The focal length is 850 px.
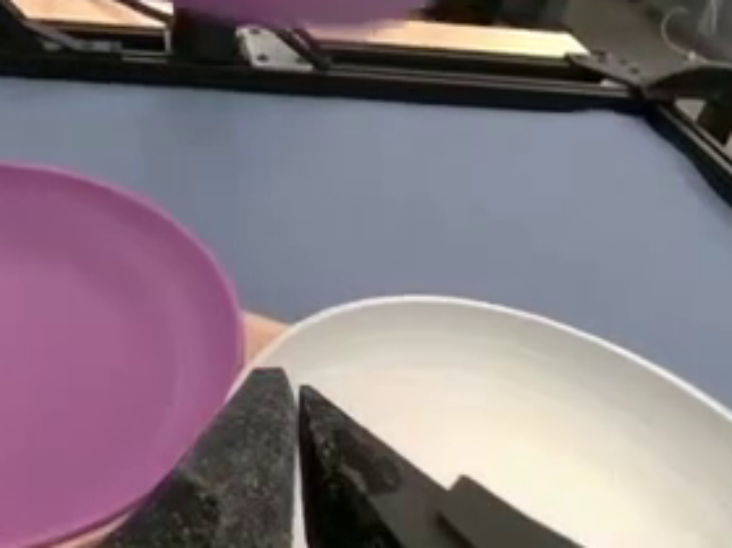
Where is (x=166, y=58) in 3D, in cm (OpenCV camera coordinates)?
(-14.8, -16.0, 61.6)

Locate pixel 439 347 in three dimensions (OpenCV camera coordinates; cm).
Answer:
(2.4, 2.6, 31.1)

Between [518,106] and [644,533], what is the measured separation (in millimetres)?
458

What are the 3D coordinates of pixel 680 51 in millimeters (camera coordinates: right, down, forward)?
(1152, -841, 3452)

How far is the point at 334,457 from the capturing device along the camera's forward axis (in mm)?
85

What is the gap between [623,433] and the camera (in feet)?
1.041

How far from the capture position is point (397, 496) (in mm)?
74

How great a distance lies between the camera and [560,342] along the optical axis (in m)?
0.322

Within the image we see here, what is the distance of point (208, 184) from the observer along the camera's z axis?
1.700 feet

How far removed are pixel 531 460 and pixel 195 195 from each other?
27.7 centimetres

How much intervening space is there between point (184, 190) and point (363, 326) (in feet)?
0.817

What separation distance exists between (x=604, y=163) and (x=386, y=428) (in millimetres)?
407

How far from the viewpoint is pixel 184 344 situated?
0.288 meters

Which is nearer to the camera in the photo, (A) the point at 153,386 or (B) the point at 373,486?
(B) the point at 373,486

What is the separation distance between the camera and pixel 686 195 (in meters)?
0.636

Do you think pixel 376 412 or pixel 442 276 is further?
pixel 442 276

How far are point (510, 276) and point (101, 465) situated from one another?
1.022 ft

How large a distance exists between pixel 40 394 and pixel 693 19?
150.54 inches

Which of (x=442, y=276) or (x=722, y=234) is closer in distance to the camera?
(x=442, y=276)

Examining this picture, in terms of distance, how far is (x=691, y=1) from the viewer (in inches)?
151.02

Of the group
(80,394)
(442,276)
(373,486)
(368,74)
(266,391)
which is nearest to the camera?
(373,486)

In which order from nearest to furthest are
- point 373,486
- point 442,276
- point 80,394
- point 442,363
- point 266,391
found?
point 373,486 → point 266,391 → point 80,394 → point 442,363 → point 442,276

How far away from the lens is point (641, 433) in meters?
0.317
